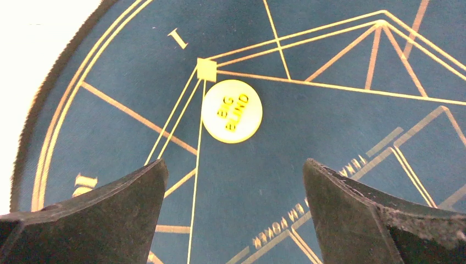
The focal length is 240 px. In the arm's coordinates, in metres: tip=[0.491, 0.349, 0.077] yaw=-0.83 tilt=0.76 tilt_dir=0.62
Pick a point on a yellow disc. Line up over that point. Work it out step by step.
Yellow disc: pixel (232, 105)
Spot straight below the gripper: (227, 147)
Gap right in the picture ≈ 0.004 m
Gap up in the picture ≈ 0.036 m
Picture right, in the arm's axes = (cos(yaw), sin(yaw)) = (cos(-0.83), sin(-0.83)) = (0.675, -0.738)
Picture up, in the arm's axes = (-sin(yaw), cos(yaw)) = (0.738, 0.675)
Move = gap right × picture right + gap up × picture up = 0.004 × (0.675, -0.738) + 0.036 × (0.738, 0.675) = (0.029, 0.021) m
New position = tip + move = (0.491, 0.349) + (0.029, 0.021) = (0.520, 0.370) m
Length of the move = √(0.029² + 0.021²) = 0.036 m
Lined up before moving (within 0.02 m)? 0.036 ≥ 0.02, so no
